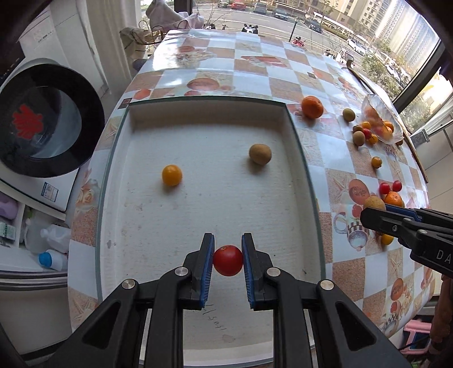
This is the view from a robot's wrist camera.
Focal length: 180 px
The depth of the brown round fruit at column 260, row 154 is 18.3 cm.
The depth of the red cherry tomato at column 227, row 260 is 10.3 cm.
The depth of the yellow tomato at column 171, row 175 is 16.7 cm.
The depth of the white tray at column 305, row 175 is 17.2 cm.
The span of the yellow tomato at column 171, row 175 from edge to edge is 2.1 cm.
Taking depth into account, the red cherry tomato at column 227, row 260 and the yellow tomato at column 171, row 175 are 10.3 cm apart.
